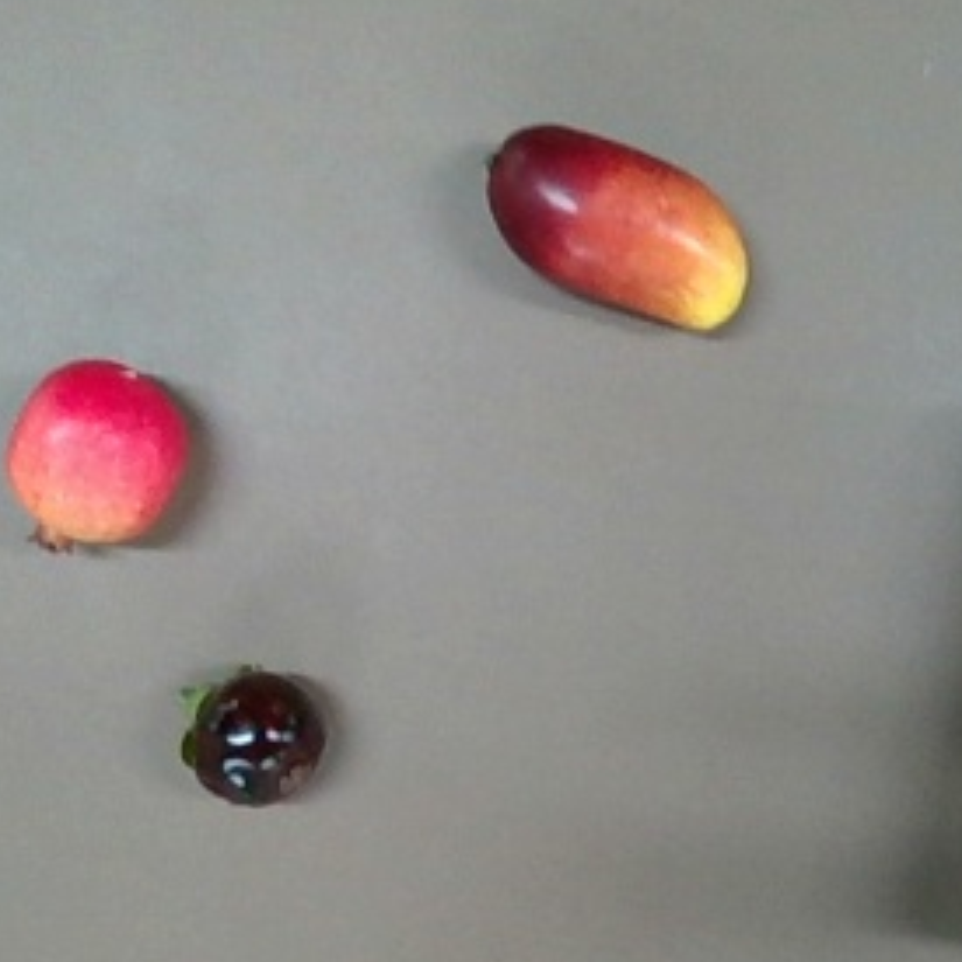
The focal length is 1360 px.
**Question:** Quick check: width of the elongated red-yellow fruit at column 627, row 232?
Options: 317 millimetres | 110 millimetres | 186 millimetres | 65 millimetres
**Answer:** 65 millimetres

**Question:** Quick check: width of the small dark red fruit at column 253, row 743?
Options: 16 millimetres | 62 millimetres | 31 millimetres
**Answer:** 62 millimetres

**Question:** Quick check: width of the pinkish-red round fruit at column 99, row 442?
Options: 76 millimetres | 36 millimetres
**Answer:** 76 millimetres

**Question:** Give an estimate of the overall length of the elongated red-yellow fruit at column 627, row 232.
Options: 55 millimetres | 26 millimetres | 12 millimetres | 116 millimetres
**Answer:** 116 millimetres

